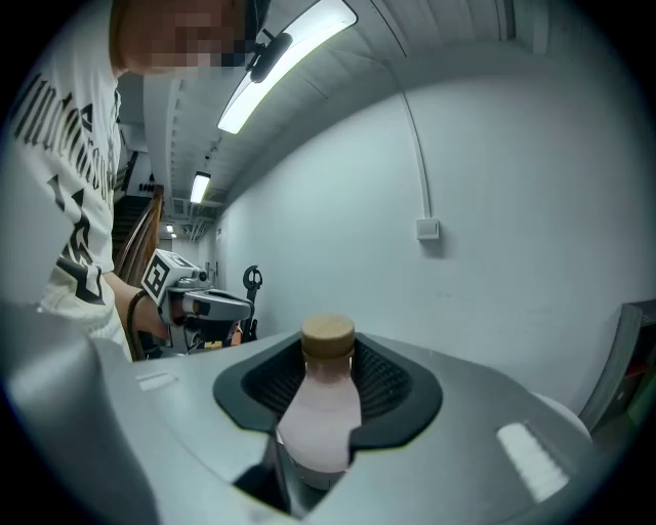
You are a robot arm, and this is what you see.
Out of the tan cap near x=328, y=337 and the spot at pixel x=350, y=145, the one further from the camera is the spot at pixel x=350, y=145.
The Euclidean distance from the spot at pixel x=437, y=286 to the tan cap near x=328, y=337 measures 673mm.
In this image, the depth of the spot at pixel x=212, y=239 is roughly 3705mm.
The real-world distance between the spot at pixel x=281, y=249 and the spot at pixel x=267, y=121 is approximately 1403mm.
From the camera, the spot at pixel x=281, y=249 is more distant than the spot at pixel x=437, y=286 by 749mm.
